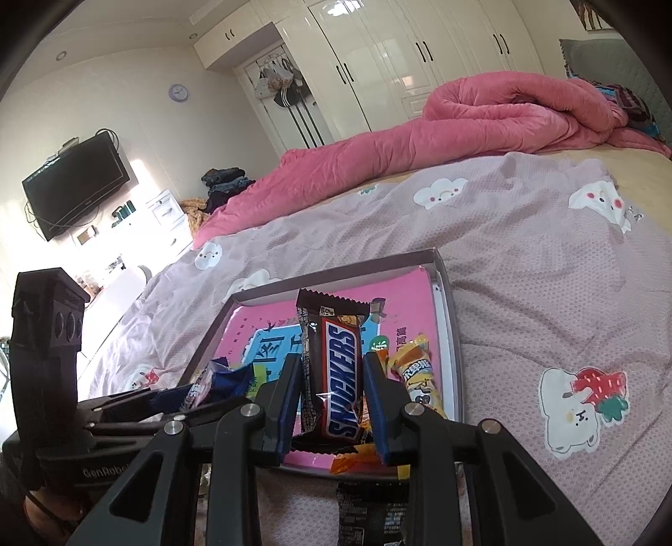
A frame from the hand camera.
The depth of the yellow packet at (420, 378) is 0.157m.
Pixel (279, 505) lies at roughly 0.147m from the camera.
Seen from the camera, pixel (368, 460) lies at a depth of 0.140m.
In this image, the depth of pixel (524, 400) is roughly 0.136m.
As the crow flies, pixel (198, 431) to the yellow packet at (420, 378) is 0.135m.
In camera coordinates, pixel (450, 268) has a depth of 0.262m.
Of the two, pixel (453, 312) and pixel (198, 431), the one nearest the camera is pixel (198, 431).
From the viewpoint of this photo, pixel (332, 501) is 0.141m away.
